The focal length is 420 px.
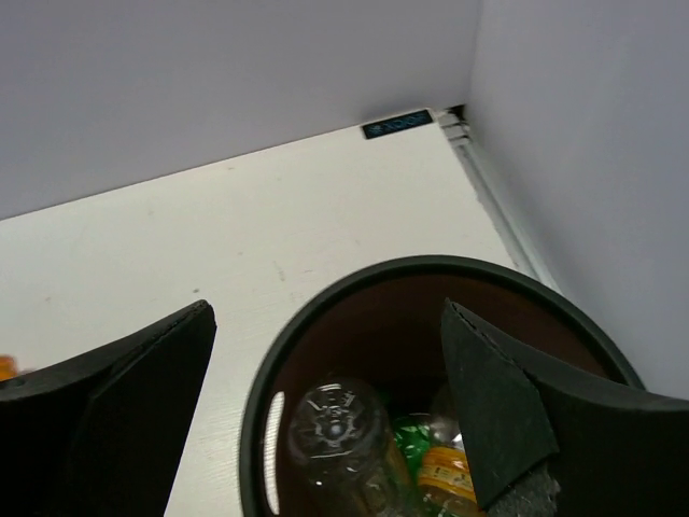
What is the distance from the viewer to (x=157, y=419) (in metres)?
0.11

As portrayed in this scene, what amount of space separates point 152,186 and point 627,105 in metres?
0.61

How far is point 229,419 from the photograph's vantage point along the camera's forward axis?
0.45m

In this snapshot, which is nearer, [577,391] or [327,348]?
[577,391]

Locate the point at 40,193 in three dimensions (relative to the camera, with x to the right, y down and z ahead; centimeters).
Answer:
(-45.2, -10.6, 61.9)

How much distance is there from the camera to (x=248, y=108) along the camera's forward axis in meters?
0.59

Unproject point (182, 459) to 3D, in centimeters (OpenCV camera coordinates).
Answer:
(-17.0, 20.4, 43.8)

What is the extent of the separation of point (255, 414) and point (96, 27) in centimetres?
47.4

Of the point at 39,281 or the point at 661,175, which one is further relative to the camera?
the point at 39,281

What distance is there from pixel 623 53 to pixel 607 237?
0.551 feet

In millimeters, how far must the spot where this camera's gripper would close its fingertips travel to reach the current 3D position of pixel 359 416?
120

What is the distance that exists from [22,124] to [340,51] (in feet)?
1.37

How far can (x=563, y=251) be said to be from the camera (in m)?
0.50

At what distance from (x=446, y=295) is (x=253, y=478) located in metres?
0.14

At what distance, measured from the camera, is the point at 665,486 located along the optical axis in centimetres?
5.1

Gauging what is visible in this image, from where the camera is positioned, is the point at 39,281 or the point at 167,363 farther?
the point at 39,281

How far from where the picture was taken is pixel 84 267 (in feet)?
1.90

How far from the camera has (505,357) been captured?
94mm

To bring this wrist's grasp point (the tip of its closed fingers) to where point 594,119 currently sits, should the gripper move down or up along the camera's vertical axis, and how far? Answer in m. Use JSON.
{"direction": "up", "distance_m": 0.154}

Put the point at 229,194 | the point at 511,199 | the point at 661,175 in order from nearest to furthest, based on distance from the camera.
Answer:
the point at 661,175 → the point at 511,199 → the point at 229,194

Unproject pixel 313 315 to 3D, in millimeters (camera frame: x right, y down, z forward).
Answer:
(-17, 28, 235)

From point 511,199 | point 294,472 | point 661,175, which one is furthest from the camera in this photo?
point 511,199

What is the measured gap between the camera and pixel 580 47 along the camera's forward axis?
1.267 ft

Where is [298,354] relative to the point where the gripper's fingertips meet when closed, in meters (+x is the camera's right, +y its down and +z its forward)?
(-0.020, 0.035, 0.091)

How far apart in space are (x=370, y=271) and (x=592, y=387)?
16.3 centimetres

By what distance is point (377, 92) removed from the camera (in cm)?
61.5

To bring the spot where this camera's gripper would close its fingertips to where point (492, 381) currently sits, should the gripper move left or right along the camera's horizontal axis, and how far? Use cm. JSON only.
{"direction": "right", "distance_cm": 4.1}
